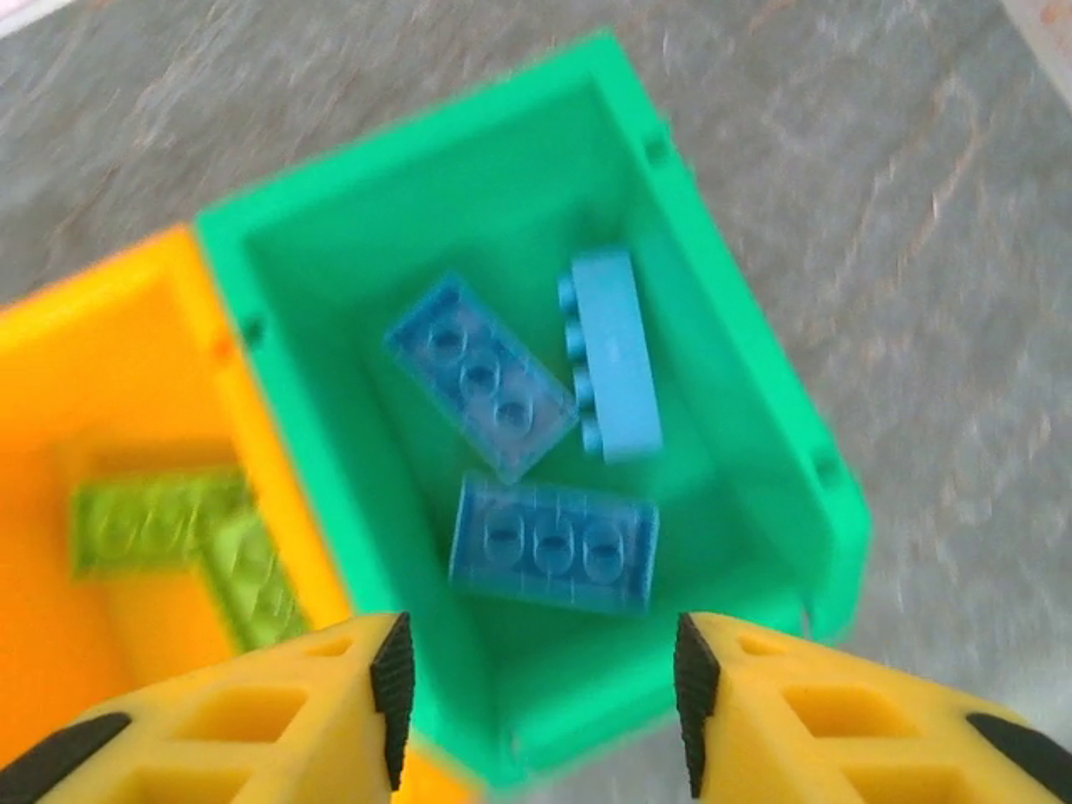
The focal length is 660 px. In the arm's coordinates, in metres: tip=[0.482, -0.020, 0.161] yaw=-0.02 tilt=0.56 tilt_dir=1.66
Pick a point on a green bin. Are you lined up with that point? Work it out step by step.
Green bin: at (739, 421)
Where the gripper would land: (570, 545)
Offset right in the picture ≈ 0.048 m
Offset up in the picture ≈ 0.038 m
Picture right, in the arm's axes = (cos(yaw), sin(yaw)) = (cos(-0.02), sin(-0.02)) = (1.000, -0.020)
Picture up, in the arm's axes = (-sin(yaw), cos(yaw)) = (0.020, 1.000)
Move = offset right * picture right + offset up * picture up = 0.048 * (1.000, -0.020) + 0.038 * (0.020, 1.000) = (0.049, 0.037) m
Target = tip + move = (0.482, -0.020) + (0.049, 0.037) = (0.531, 0.017) m
Distance to move = sqrt(0.049^2 + 0.037^2) = 0.061 m
Lined up (within 0.02 m)? 0.061 >= 0.02, so no
